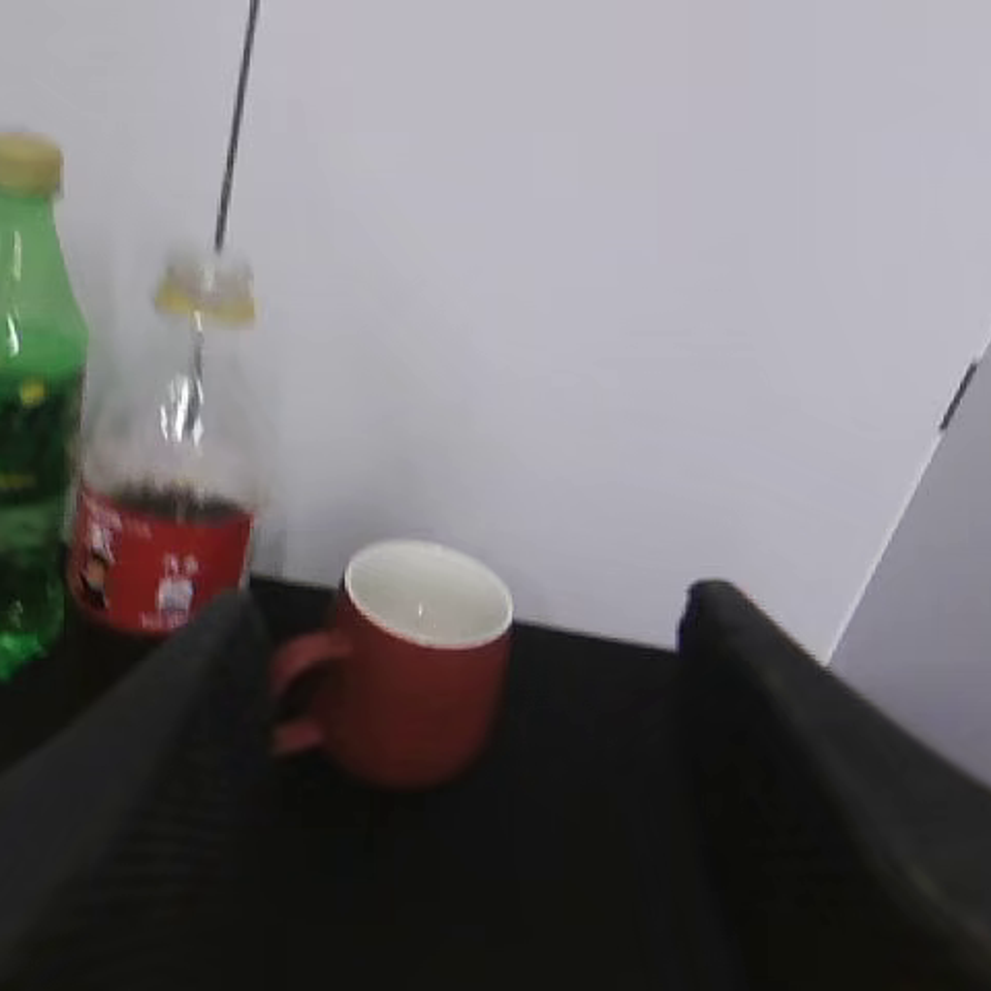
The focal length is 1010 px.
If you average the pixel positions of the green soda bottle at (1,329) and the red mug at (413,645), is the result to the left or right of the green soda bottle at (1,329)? right
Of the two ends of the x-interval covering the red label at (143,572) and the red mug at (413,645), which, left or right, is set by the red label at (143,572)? left
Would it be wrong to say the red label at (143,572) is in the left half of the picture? no
